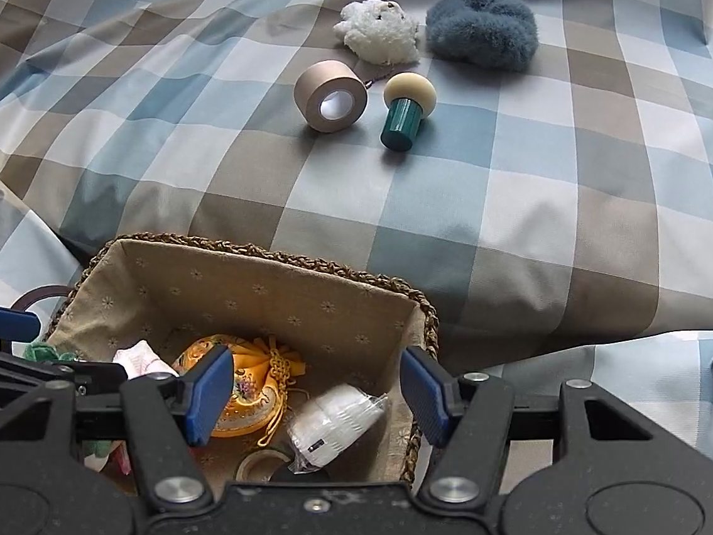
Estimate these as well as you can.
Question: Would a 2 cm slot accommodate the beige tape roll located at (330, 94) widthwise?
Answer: no

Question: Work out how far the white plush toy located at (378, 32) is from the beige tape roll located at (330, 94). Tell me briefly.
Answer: Around 8.9 cm.

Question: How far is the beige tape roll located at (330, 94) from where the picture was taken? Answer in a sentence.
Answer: The camera is 30.8 cm from the beige tape roll located at (330, 94).

